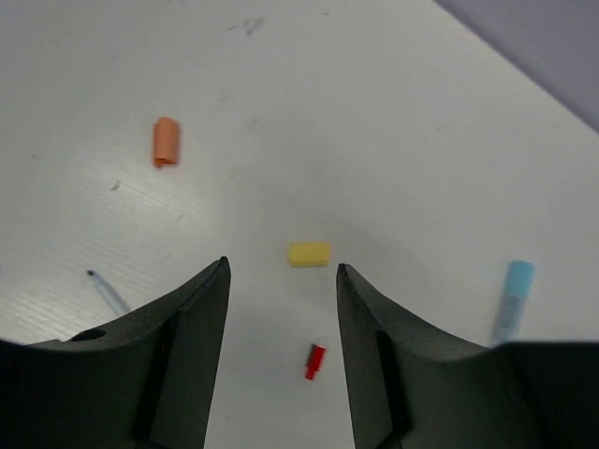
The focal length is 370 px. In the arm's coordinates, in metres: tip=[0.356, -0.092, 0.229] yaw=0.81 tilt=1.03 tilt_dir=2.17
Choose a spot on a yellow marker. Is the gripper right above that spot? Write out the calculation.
Yellow marker: at (304, 253)
Going straight down, the gripper lands at: (219, 268)
Error right in the picture ~ 0.080 m
Error up in the picture ~ 0.017 m
Picture right, in the arm's axes = (cos(yaw), sin(yaw)) = (cos(0.81), sin(0.81)) = (0.689, 0.724)
Picture up, in the arm's axes = (-sin(yaw), cos(yaw)) = (-0.724, 0.689)
Move = error right * picture right + error up * picture up = 0.080 * (0.689, 0.724) + 0.017 * (-0.724, 0.689) = (0.043, 0.070) m
Goal = tip + move = (0.356, -0.092) + (0.043, 0.070) = (0.399, -0.022) m
Length of the move = sqrt(0.043**2 + 0.070**2) = 0.082 m
Lined up (within 0.02 m)? 0.082 >= 0.02, so no
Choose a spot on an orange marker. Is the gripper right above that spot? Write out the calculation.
Orange marker: at (167, 131)
Going straight down, the gripper lands at: (219, 268)
Error right in the picture ~ -0.054 m
Error up in the picture ~ 0.124 m
Picture right, in the arm's axes = (cos(yaw), sin(yaw)) = (cos(0.81), sin(0.81)) = (0.689, 0.724)
Picture up, in the arm's axes = (-sin(yaw), cos(yaw)) = (-0.724, 0.689)
Move = error right * picture right + error up * picture up = -0.054 * (0.689, 0.724) + 0.124 * (-0.724, 0.689) = (-0.127, 0.046) m
Goal = tip + move = (0.356, -0.092) + (-0.127, 0.046) = (0.229, -0.046) m
Length of the move = sqrt((-0.127)**2 + 0.046**2) = 0.135 m
Lined up (within 0.02 m)? 0.135 >= 0.02, so no
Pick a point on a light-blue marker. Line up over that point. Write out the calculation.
Light-blue marker: at (520, 273)
Going straight down, the gripper lands at: (219, 268)
Error right in the picture ~ 0.356 m
Error up in the picture ~ -0.002 m
Picture right, in the arm's axes = (cos(yaw), sin(yaw)) = (cos(0.81), sin(0.81)) = (0.689, 0.724)
Picture up, in the arm's axes = (-sin(yaw), cos(yaw)) = (-0.724, 0.689)
Move = error right * picture right + error up * picture up = 0.356 * (0.689, 0.724) + (-0.002) * (-0.724, 0.689) = (0.247, 0.256) m
Goal = tip + move = (0.356, -0.092) + (0.247, 0.256) = (0.603, 0.164) m
Length of the move = sqrt(0.247**2 + 0.256**2) = 0.356 m
Lined up before the move (within 0.02 m)? 0.356 >= 0.02, so no
